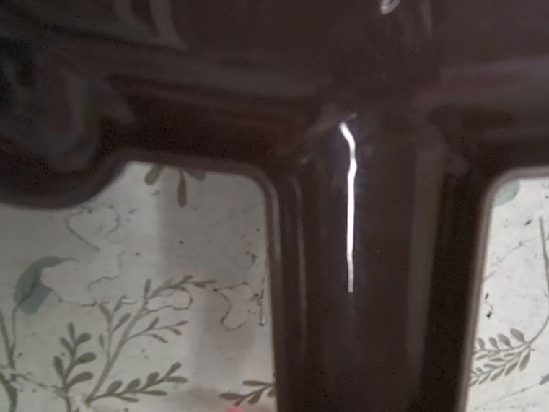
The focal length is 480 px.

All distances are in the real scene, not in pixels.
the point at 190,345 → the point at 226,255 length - 31 millimetres
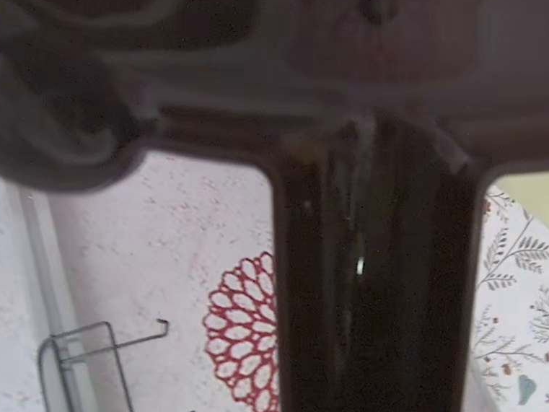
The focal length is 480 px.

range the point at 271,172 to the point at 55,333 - 405 millimetres
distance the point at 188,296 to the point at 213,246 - 59 millimetres
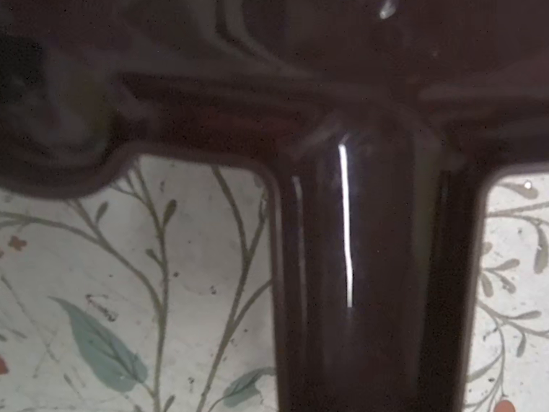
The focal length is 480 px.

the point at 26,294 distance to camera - 140 millimetres
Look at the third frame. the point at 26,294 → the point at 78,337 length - 16 millimetres
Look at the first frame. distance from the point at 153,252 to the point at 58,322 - 35 millimetres
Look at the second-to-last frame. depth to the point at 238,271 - 528 millimetres
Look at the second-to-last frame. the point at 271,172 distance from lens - 71 millimetres
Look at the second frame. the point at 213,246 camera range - 534 millimetres
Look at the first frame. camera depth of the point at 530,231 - 120 millimetres
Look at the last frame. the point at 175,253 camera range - 132 millimetres
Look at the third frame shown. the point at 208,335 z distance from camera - 139 millimetres
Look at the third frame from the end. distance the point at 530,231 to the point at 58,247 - 121 millimetres
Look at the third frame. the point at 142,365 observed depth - 144 millimetres
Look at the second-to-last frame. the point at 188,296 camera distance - 500 millimetres
